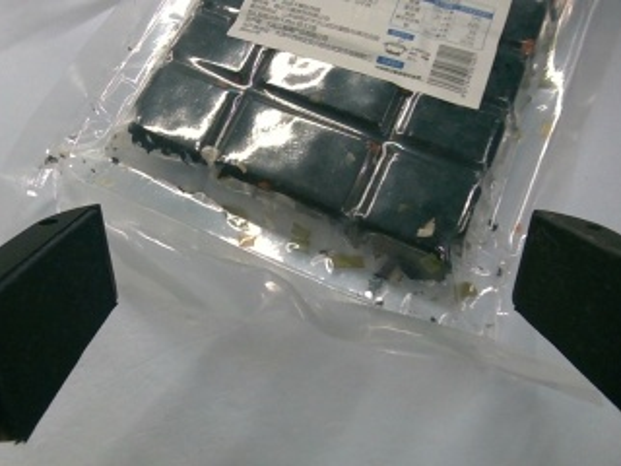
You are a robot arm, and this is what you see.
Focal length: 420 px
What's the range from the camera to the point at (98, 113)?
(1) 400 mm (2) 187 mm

2

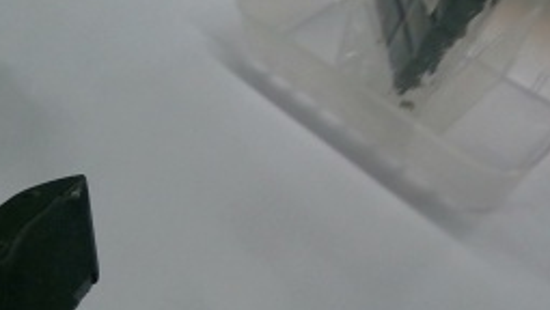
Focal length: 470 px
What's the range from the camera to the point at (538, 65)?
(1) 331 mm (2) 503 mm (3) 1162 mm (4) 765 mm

1

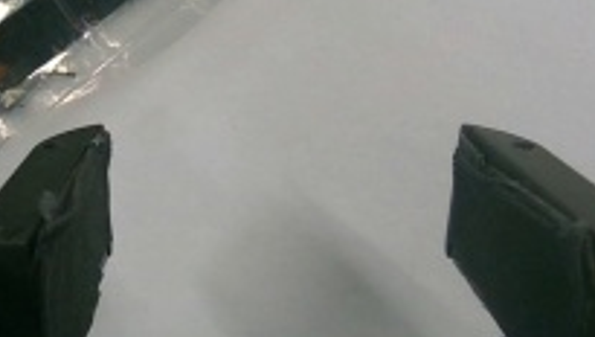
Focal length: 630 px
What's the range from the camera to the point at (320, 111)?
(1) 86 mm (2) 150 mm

2

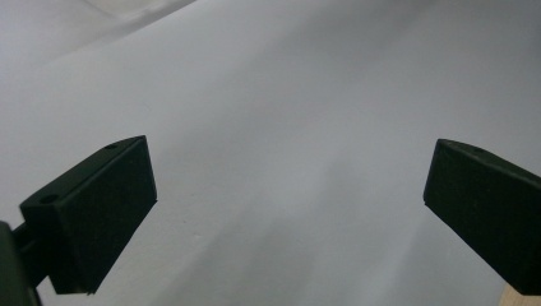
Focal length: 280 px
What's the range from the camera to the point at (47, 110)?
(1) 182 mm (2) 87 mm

1

